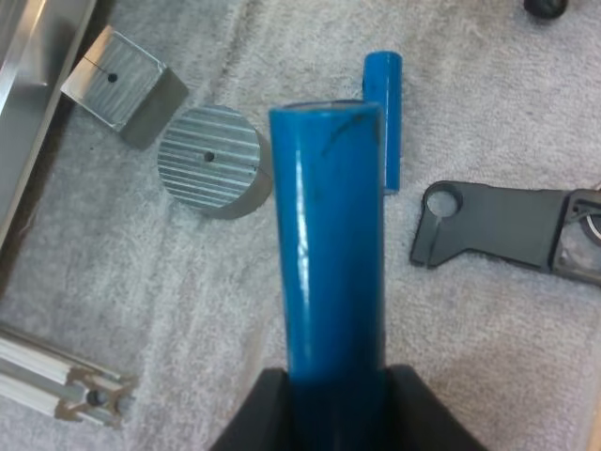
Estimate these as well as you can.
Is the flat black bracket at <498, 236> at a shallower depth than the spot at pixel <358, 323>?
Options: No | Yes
No
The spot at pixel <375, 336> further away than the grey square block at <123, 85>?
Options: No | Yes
No
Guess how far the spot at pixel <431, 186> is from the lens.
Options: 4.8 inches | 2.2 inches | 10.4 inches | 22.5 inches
10.4 inches
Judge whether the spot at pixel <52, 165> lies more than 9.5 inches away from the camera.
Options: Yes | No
Yes
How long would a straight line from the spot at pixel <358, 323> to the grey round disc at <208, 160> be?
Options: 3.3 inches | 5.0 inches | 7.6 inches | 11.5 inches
7.6 inches
